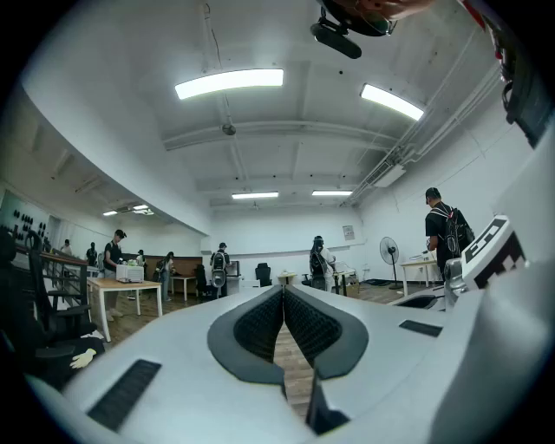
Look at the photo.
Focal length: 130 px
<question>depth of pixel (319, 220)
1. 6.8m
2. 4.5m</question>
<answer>2</answer>
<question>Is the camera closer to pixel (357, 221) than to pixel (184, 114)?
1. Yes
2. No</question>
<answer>2</answer>
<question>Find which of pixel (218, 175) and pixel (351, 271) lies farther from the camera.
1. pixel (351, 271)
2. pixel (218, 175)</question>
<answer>2</answer>
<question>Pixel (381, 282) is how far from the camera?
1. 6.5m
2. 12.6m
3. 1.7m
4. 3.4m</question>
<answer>4</answer>
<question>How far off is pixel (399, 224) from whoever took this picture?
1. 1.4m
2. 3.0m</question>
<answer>2</answer>
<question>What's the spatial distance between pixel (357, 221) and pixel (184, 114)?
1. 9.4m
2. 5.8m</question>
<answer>2</answer>
